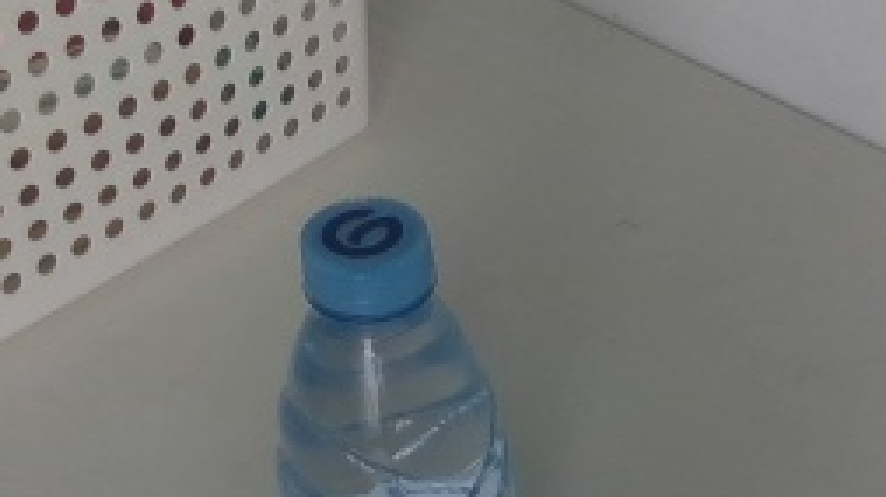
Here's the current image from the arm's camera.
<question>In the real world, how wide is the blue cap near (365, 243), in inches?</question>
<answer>1.2in.</answer>
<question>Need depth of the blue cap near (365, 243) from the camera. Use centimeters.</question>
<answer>38.5cm.</answer>
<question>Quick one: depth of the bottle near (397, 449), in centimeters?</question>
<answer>40.3cm.</answer>
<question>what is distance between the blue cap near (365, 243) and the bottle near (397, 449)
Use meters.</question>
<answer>0.054m.</answer>
